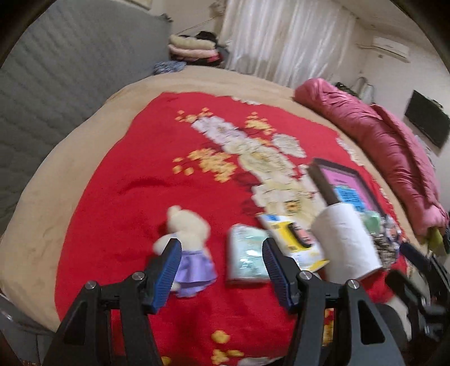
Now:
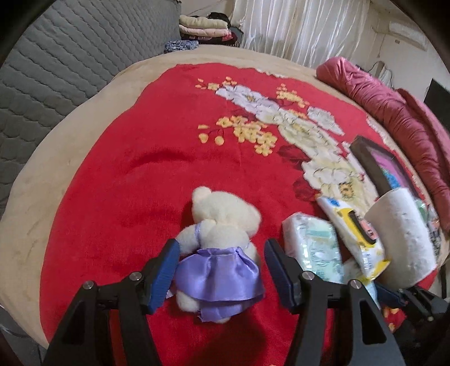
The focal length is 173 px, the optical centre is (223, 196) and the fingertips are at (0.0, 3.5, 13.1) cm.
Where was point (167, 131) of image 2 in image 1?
[151, 162]
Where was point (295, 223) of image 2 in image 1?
[235, 231]
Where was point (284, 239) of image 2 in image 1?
[226, 242]
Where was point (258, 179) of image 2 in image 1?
[214, 201]
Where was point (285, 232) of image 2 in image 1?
[227, 238]
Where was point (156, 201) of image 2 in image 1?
[141, 216]
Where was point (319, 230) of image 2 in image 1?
[254, 236]
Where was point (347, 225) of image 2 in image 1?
[281, 233]
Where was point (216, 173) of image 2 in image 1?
[184, 196]
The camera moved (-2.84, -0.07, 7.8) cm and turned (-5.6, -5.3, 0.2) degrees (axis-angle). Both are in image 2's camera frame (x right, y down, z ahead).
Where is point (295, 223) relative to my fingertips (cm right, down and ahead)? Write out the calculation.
Match in image 1: (235, 231)
Lens distortion: too large to triangulate
Depth ≈ 14.1 cm
Right of the camera ≈ 6.3 cm
Down from the camera ≈ 2.3 cm
Offset = (right, down, depth) − fingertips = (6.3, 2.3, 14.1) − (0.0, 3.5, 13.1) = (6.3, -1.2, 1.0) cm
Would closing now pinch that exact spot? no
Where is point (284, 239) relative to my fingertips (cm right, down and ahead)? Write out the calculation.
Match in image 1: (226, 242)
Lens distortion: too large to triangulate
Depth ≈ 14.5 cm
Right of the camera ≈ 5.5 cm
Down from the camera ≈ 3.8 cm
Offset = (right, down, depth) − fingertips = (5.5, 3.8, 14.5) − (0.0, 3.5, 13.1) = (5.5, 0.3, 1.4) cm
Would closing now pinch that exact spot? no
